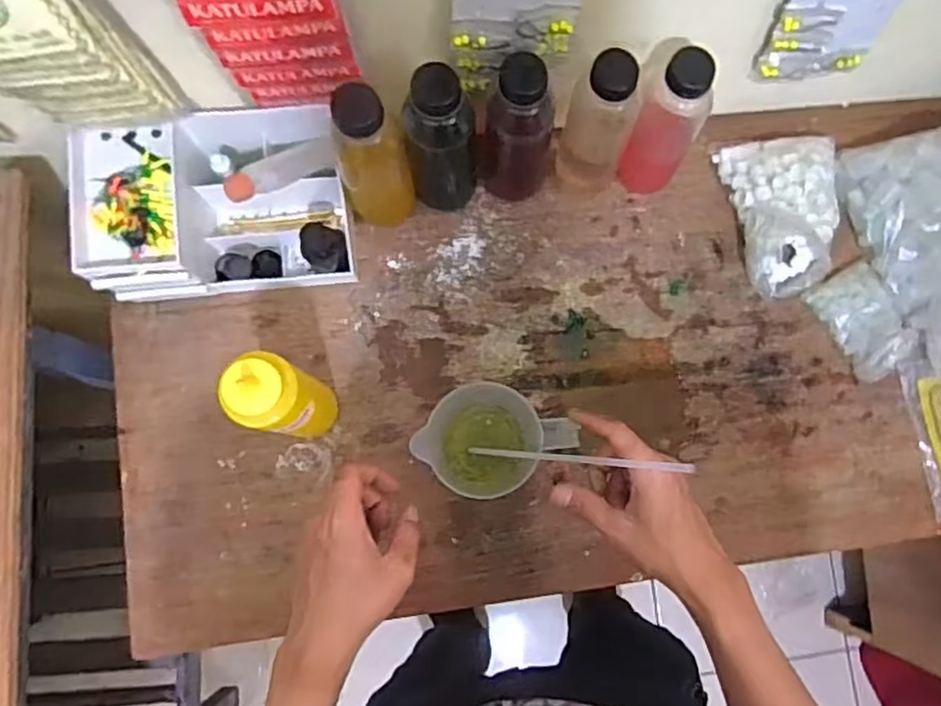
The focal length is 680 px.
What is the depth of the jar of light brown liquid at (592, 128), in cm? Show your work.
Opposite edges: (619, 48), (579, 189)
True span ≈ 14.1 cm
Span in pixels = √((619 − 579)² + (189 − 48)²) = 147 px
Distance from the camera = focal length × true span / span in pixels = 680 × 14.1 / 147 = 65.2 cm
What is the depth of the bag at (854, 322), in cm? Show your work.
Opposite edges: (833, 274), (900, 373)
True span ≈ 12.7 cm
Span in pixels = √((900 − 833)² + (373 − 274)²) = 120 px
Distance from the camera = focal length × true span / span in pixels = 680 × 12.7 / 120 = 72.0 cm
